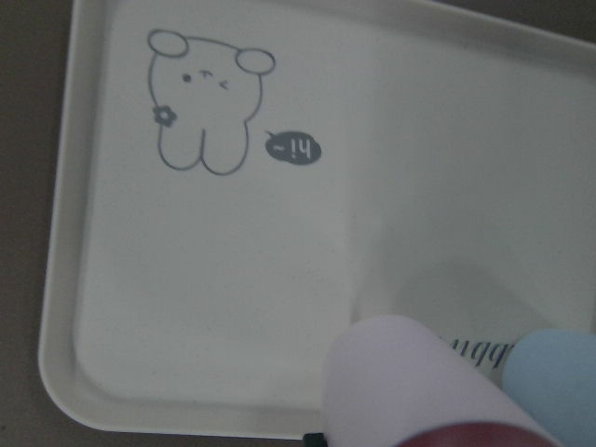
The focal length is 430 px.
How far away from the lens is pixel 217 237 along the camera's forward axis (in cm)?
21.3

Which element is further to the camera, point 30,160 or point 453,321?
point 453,321

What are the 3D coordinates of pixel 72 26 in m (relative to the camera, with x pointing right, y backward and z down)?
(-0.100, -0.190, -0.088)

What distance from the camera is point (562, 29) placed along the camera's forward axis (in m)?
0.247

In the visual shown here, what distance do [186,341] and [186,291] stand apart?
2.5cm

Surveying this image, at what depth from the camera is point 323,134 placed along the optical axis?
8.70 inches

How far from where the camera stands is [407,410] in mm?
118

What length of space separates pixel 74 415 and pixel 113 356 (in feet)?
0.098

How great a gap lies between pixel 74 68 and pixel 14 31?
0.031 meters

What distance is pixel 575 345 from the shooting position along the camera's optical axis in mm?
217

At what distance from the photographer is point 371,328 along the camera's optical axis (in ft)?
0.606

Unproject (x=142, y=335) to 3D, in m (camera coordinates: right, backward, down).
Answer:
(-0.075, -0.208, 0.053)

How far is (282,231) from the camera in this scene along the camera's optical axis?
0.720 feet

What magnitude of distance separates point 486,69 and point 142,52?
17.9 cm

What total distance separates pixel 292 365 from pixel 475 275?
0.111 metres

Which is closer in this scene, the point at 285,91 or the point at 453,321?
the point at 285,91

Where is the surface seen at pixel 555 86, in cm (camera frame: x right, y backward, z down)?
(14.5, -24.3, -7.9)

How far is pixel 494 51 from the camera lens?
23.5 cm

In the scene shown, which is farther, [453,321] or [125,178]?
[453,321]

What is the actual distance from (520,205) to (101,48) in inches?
9.06

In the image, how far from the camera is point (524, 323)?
0.809 ft
